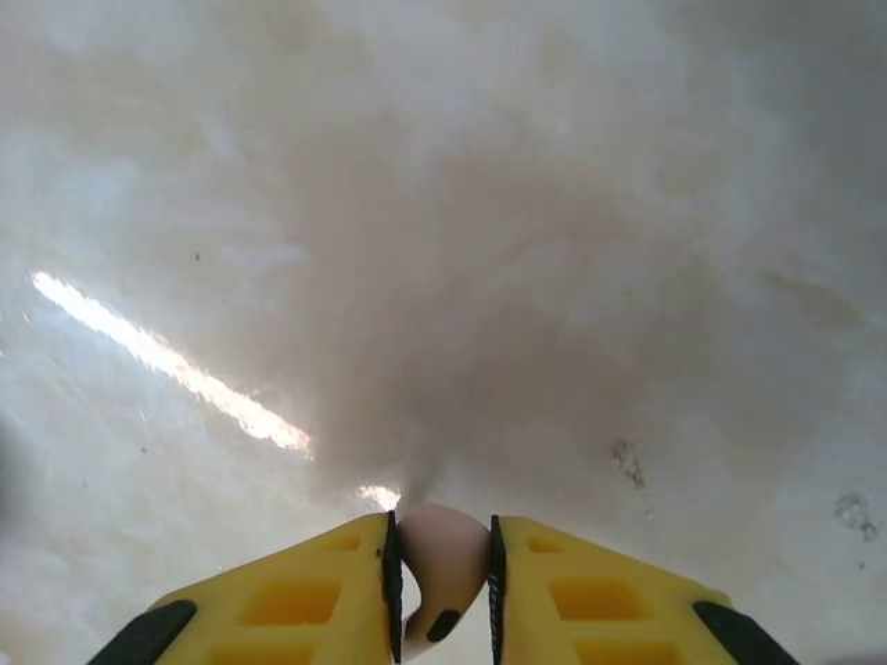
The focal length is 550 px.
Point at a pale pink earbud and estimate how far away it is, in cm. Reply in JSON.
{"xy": [445, 543], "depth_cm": 8.7}
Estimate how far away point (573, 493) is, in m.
0.111
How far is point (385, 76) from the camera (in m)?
0.090
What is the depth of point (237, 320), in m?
0.099
